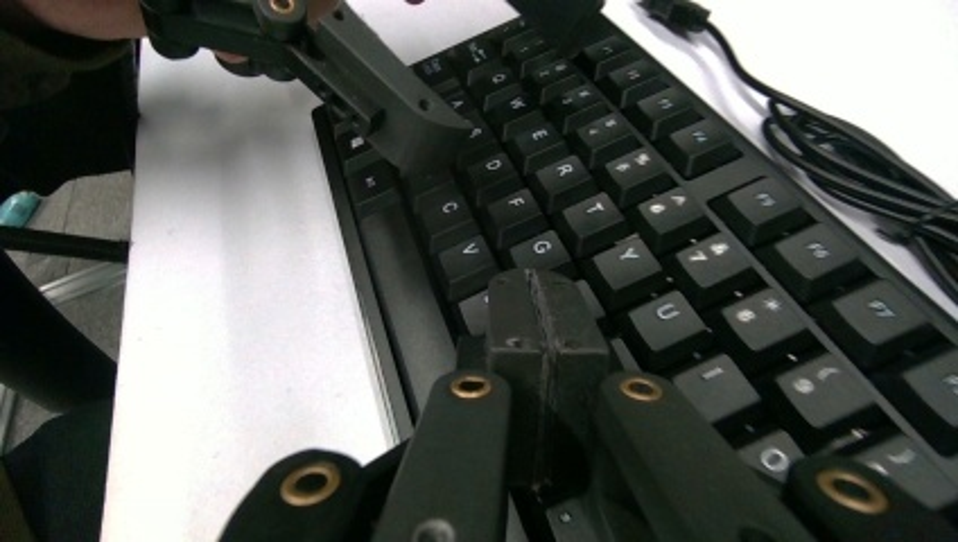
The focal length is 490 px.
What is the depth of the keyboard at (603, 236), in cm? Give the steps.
Real span ≈ 17.6 cm
Endpoints: (333, 186), (928, 298)
Span in pixels = √((928 - 333)² + (298 - 186)²) = 605 px
Distance = focal length · real span / span in pixels = 490 · 17.6 / 605 = 14.3 cm
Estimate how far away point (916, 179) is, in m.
0.138
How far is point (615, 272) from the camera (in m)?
0.131
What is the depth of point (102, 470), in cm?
23.1
